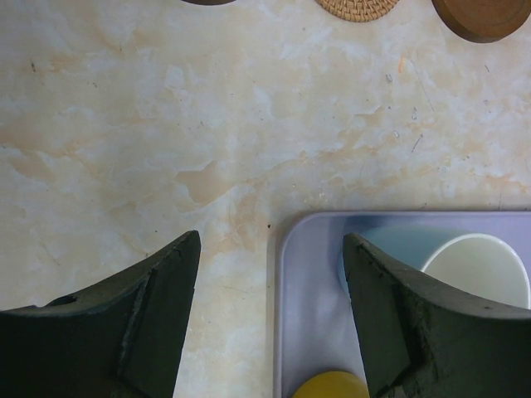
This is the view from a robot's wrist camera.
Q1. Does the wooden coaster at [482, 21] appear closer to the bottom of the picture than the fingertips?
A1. no

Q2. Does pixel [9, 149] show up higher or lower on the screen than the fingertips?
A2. higher

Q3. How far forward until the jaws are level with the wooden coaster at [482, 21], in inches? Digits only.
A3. 8.8

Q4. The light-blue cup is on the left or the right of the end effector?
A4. right

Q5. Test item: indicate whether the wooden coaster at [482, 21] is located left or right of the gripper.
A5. right

